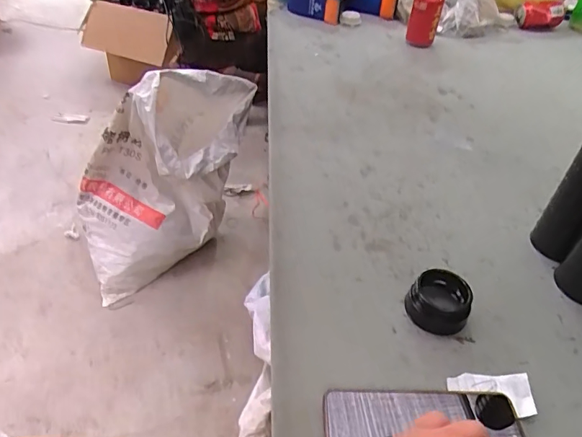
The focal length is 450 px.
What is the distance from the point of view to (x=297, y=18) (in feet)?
3.384

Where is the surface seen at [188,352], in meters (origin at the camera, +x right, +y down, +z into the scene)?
(-0.276, 0.362, 1.210)

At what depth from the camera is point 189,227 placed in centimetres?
134.4

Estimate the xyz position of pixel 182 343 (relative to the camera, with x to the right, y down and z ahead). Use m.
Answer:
(-0.296, 0.342, 1.228)

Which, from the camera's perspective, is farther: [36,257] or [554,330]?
[36,257]

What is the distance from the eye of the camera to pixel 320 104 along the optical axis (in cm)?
80.0

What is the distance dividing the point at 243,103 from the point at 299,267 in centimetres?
80.4

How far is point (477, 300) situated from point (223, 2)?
128.0 centimetres

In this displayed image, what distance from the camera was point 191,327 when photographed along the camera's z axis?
4.161ft

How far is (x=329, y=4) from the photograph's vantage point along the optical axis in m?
0.947

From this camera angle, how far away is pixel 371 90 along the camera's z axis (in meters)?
0.787

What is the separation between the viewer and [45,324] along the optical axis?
4.152 feet

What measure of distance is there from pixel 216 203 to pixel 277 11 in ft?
1.807

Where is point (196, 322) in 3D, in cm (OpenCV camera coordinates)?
(-26.9, 29.6, 127.8)

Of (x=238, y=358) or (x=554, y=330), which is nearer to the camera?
(x=554, y=330)

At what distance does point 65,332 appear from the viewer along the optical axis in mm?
1231

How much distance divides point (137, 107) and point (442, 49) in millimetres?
728

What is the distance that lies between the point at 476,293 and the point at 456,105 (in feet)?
1.412

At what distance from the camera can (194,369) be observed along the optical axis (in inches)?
45.78

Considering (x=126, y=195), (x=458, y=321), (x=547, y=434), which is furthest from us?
(x=126, y=195)

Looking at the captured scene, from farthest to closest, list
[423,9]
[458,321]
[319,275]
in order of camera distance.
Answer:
[423,9]
[319,275]
[458,321]

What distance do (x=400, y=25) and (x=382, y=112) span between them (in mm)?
387

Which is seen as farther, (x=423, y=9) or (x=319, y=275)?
(x=423, y=9)
